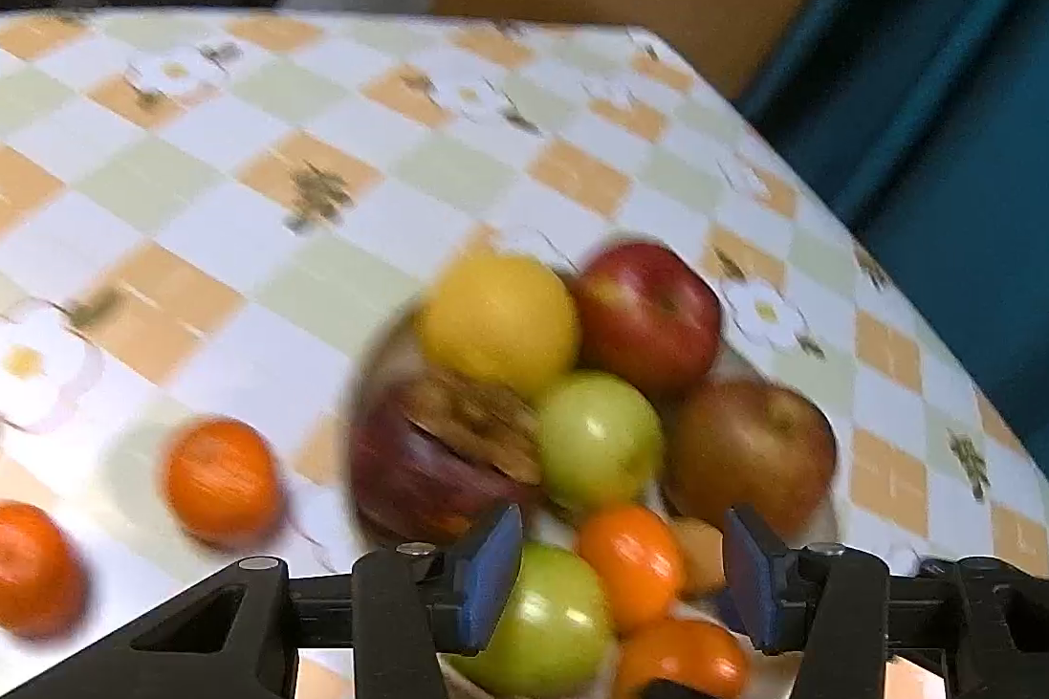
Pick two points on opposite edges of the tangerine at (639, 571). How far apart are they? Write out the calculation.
True size ~ 3.7 cm
Opposite edges: (609, 510), (662, 617)
Apparent size = sqrt((662 - 609)**2 + (617 - 510)**2) = 119 px
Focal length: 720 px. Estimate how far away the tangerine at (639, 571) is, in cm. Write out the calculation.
Distance = focal length * true size / apparent size = 720 * 3.7 / 119 = 22.4 cm
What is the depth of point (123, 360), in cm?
20.6
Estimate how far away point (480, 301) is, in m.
0.229
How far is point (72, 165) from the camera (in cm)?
24.1
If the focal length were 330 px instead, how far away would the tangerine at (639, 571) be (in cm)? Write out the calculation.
Distance = focal length * true size / apparent size = 330 * 3.7 / 119 = 10.3 cm
